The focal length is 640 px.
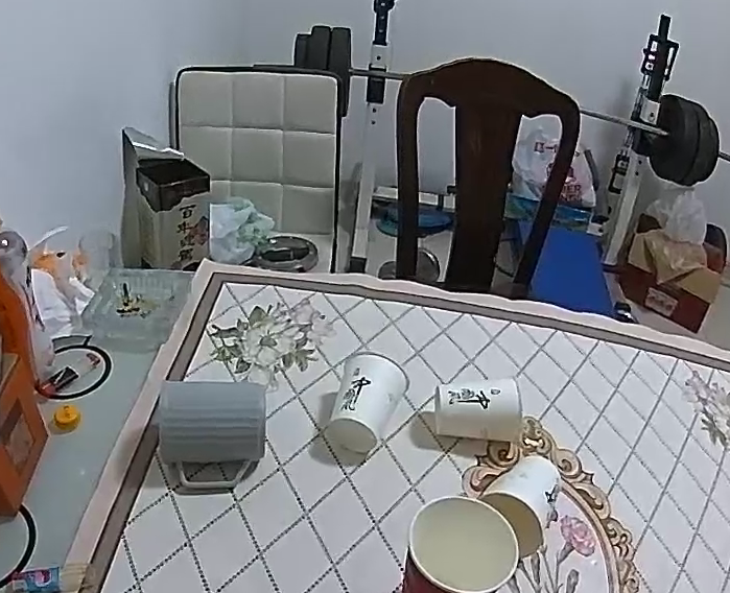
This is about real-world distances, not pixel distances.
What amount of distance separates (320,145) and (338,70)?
0.67m

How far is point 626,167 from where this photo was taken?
7.835ft

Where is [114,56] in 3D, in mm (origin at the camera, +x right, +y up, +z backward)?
(-459, 504, -1157)

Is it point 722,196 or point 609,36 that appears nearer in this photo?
point 609,36

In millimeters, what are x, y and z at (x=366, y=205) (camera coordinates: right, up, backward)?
(13, 358, -2502)

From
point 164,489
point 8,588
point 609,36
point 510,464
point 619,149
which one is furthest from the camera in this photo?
point 619,149

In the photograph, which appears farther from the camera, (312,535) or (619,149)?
(619,149)

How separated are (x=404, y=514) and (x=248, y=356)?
0.28 metres

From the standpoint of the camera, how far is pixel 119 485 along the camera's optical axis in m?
0.59

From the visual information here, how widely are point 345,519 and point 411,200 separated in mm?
1011

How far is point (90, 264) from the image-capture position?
83.1cm

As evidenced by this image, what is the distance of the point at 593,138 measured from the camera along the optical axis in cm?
253.5

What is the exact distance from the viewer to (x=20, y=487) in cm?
55.7

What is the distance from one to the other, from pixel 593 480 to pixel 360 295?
402 millimetres

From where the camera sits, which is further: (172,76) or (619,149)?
(619,149)

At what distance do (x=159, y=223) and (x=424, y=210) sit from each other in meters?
1.50

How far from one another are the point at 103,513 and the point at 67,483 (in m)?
0.06

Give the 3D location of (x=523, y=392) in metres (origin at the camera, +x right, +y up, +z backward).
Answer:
(0.200, -0.110, -0.783)

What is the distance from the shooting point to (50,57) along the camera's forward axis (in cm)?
90.5

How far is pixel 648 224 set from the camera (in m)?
2.42

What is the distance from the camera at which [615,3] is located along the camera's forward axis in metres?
2.20

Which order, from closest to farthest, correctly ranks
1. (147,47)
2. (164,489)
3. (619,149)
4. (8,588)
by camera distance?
(8,588) < (164,489) < (147,47) < (619,149)

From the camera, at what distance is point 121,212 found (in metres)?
1.28
